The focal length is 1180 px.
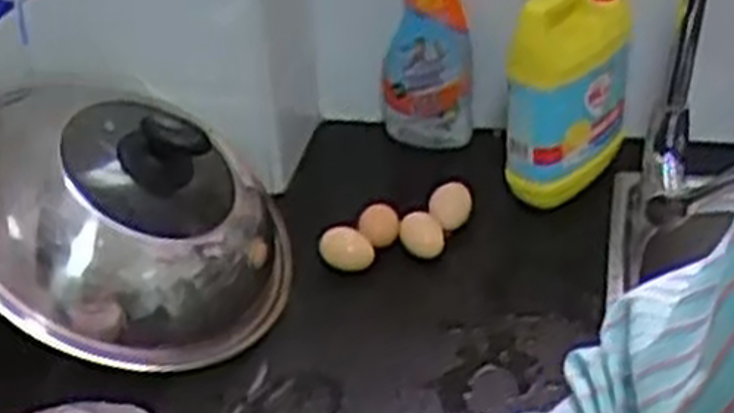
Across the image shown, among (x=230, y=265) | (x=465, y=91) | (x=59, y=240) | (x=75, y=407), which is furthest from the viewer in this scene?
(x=465, y=91)

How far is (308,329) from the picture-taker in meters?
1.080

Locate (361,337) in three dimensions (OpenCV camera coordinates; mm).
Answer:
(-5, 120, 1078)

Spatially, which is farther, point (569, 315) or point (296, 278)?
point (296, 278)

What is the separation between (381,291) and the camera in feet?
3.664

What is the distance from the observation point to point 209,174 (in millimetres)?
1087

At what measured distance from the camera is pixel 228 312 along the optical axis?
3.516ft

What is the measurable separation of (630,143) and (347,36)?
31.5cm

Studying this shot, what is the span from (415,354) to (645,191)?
0.913ft

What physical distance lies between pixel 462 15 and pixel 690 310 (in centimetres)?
81.8

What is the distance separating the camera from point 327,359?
1057 mm

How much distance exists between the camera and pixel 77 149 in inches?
40.44

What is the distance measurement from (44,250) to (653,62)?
592 mm

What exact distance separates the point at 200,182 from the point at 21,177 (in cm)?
15.8

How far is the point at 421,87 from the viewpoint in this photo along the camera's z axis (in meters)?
1.239

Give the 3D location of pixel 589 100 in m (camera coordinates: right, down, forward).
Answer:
(0.213, -0.102, 1.122)

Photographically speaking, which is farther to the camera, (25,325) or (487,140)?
(487,140)

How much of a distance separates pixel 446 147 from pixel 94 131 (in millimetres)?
415

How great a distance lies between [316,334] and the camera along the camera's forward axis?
107.8 cm

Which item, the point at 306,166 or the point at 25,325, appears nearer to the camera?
the point at 25,325

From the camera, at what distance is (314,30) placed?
1182mm

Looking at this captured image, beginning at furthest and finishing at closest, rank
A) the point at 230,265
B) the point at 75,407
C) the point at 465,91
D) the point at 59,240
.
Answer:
the point at 465,91, the point at 230,265, the point at 59,240, the point at 75,407

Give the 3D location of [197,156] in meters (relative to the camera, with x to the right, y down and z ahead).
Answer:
(-0.149, -0.044, 1.039)
